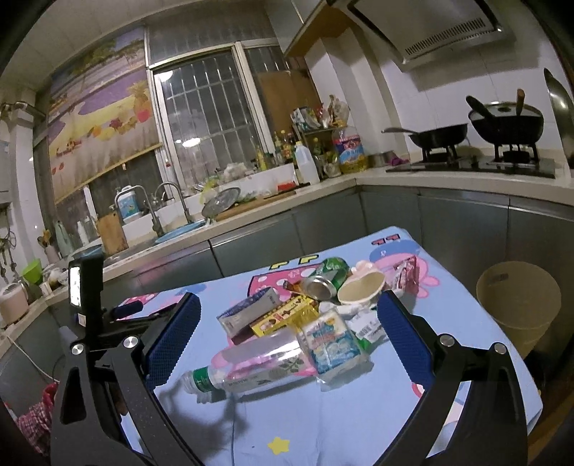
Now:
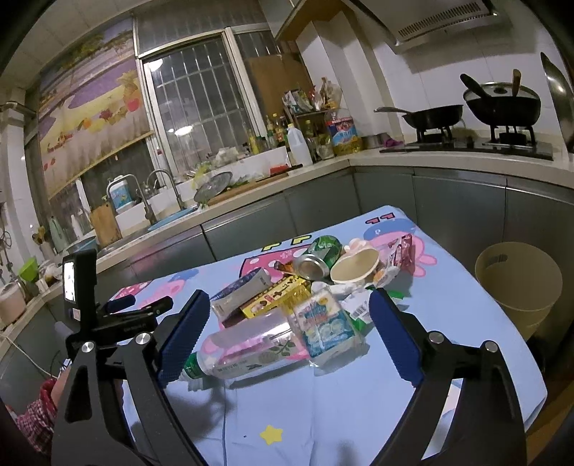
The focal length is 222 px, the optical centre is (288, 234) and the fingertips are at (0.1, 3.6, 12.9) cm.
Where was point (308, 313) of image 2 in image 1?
[316, 333]
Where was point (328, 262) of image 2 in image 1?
[335, 283]
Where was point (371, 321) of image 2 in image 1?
[376, 339]
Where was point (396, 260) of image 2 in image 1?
[401, 283]
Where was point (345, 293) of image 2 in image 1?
[351, 313]
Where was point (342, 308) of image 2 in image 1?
[348, 327]
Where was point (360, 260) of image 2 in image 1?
[366, 282]
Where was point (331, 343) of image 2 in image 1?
[338, 361]
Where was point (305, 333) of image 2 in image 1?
[313, 351]
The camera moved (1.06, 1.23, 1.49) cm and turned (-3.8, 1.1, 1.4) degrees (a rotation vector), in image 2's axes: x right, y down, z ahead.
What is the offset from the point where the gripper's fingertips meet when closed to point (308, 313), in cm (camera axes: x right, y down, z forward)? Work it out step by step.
Same point in image 1: (316, 333)
Lens distortion: small
Corrected for the turn = (316, 333) rotated by (3.8, -1.1, -1.4) degrees = (313, 315)
Parallax in x = 313 - 308 = 5 px, too small to triangulate
Estimated depth: about 29.3 cm
Right of the camera: about 2.7 cm
Down from the camera: about 10.9 cm
Offset = (right, down, depth) - fingertips = (2.7, 10.9, 29.3) - (0.1, 3.6, 12.9) = (2.6, 7.3, 16.4) cm
Between the fingers? no
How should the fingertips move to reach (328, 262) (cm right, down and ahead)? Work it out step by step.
Same point in image 1: (335, 283)
Lens distortion: small
Corrected for the turn = (335, 283) rotated by (3.8, -1.1, -1.4) degrees = (331, 267)
Parallax in y = 267 - 262 = 5 px, too small to triangulate
Estimated depth: about 36.3 cm
Right of the camera = (x - centre x) * depth / focal length = (328 - 288) * 36.3 / 222 = 6.5 cm
Down from the camera = (y - centre y) * depth / focal length = (262 - 234) * 36.3 / 222 = 4.6 cm
Offset = (right, down, depth) - fingertips = (6.5, 4.6, 36.3) - (0.1, 3.6, 12.9) = (6.4, 1.0, 23.4) cm
Between the fingers? no
